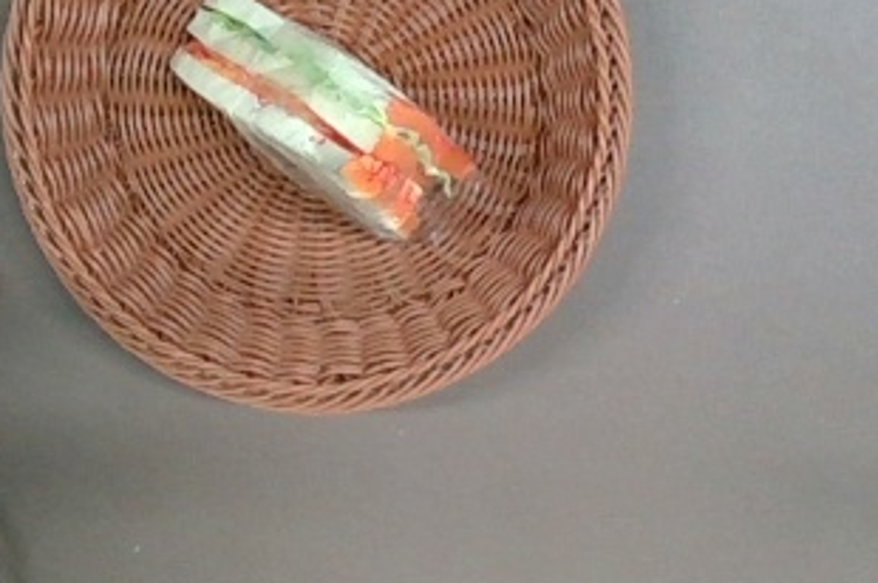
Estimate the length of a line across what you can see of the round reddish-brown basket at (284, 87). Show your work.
True span ≈ 29.0 cm
Endpoints: (6, 41), (623, 144)
Span in pixels = sqrt((623 - 6)^2 + (144 - 41)^2) = 626 px
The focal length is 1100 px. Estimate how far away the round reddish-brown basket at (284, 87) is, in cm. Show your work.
Depth = focal length * true span / span in pixels = 1100 * 29.0 / 626 = 51.0 cm
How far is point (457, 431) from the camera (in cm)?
59.0
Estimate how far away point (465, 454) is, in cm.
59.2
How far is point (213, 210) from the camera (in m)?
0.559
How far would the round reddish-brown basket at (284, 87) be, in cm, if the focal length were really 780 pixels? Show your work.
Depth = focal length * true span / span in pixels = 780 * 29.0 / 626 = 36.1 cm
